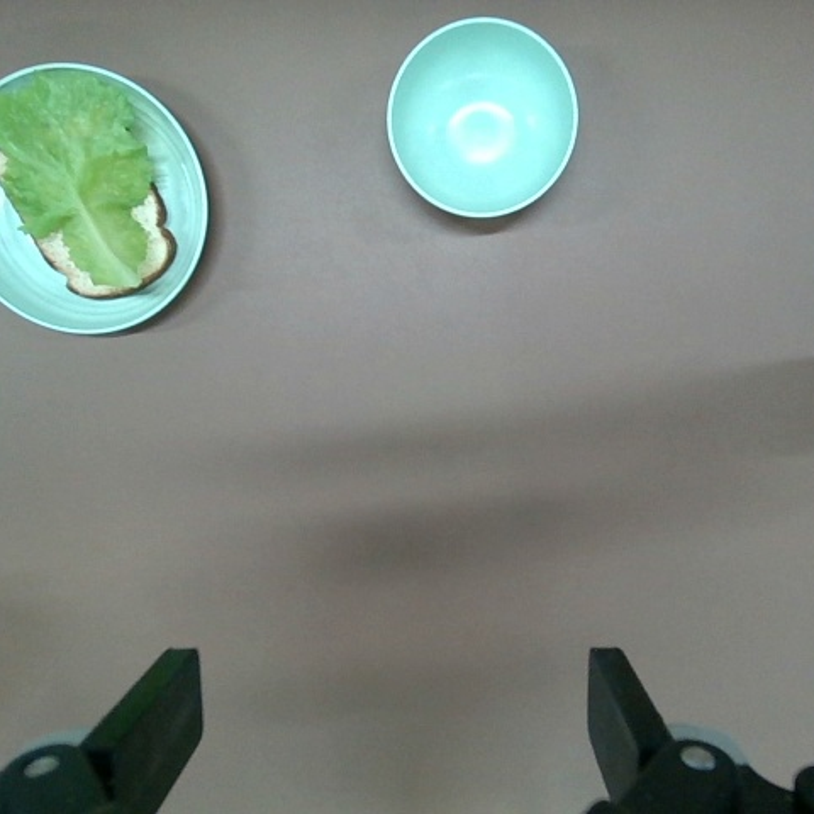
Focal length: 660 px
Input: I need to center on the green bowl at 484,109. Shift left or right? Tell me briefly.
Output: The green bowl at 484,109? right.
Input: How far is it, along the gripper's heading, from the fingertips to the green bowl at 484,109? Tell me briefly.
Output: About 36.0 centimetres.
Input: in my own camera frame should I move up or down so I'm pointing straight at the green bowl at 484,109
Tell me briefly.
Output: Move the hand up.
